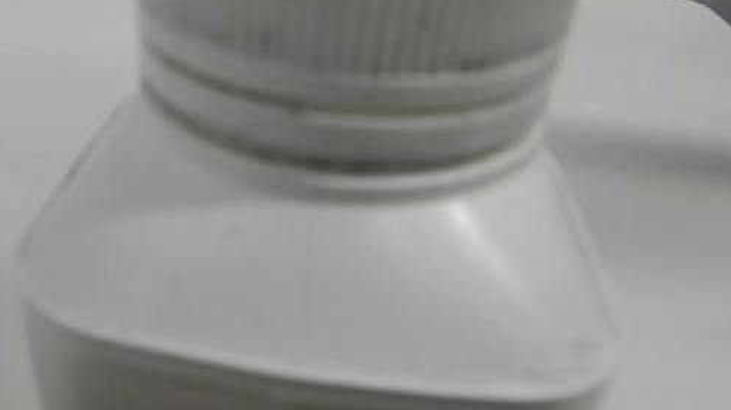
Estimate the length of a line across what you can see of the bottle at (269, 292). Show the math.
Real size ~ 17.2 cm
Edge pixels: (24, 292), (605, 292)
Size in the image = 605 - 24 = 581 px
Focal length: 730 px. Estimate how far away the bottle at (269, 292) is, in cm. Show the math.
Distance from the camera = focal length * real size / size in the image = 730 * 17.2 / 581 = 21.6 cm
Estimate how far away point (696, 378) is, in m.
0.198
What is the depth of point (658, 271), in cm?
23.8
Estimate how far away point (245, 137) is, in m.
0.293
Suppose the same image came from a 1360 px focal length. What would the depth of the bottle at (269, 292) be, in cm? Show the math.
Distance from the camera = focal length * real size / size in the image = 1360 * 17.2 / 581 = 40.3 cm
